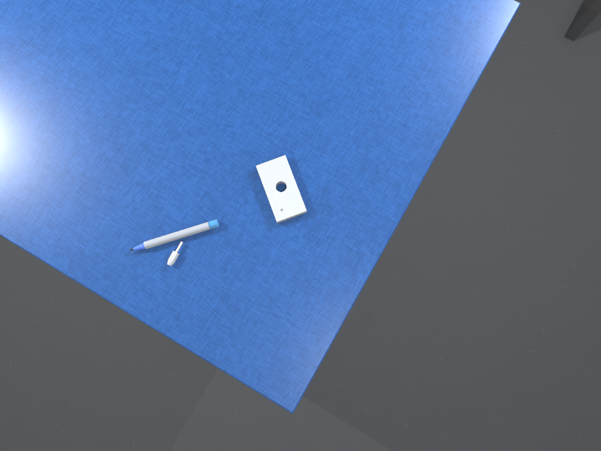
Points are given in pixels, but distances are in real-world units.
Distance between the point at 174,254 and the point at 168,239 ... 1.0 inches
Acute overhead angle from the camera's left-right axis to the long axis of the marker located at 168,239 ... 17°
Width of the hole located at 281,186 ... 0.7 inches
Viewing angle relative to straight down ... 10°
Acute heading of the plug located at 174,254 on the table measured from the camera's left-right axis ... 62°
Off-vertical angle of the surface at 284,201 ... 90°
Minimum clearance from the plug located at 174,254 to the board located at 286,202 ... 5.7 inches
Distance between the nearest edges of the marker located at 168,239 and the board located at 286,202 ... 3.3 inches
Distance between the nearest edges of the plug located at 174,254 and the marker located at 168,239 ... 0.2 inches
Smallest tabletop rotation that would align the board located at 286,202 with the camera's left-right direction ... 70°
